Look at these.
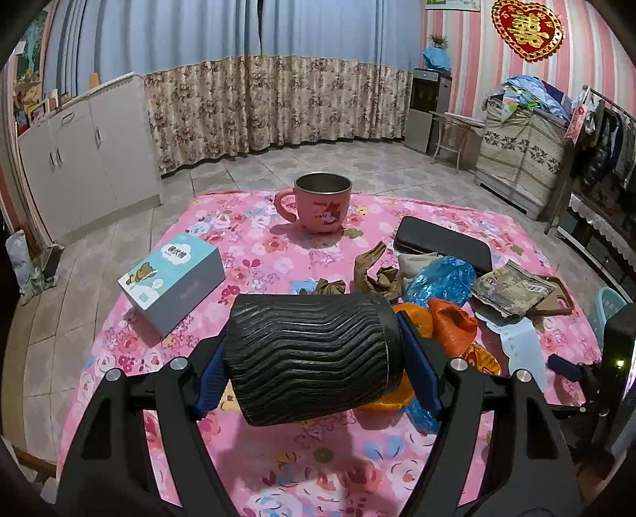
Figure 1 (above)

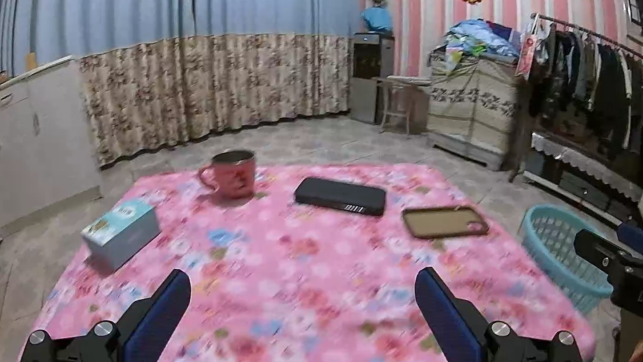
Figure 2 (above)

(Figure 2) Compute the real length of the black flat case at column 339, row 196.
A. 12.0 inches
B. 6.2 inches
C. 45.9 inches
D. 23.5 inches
B. 6.2 inches

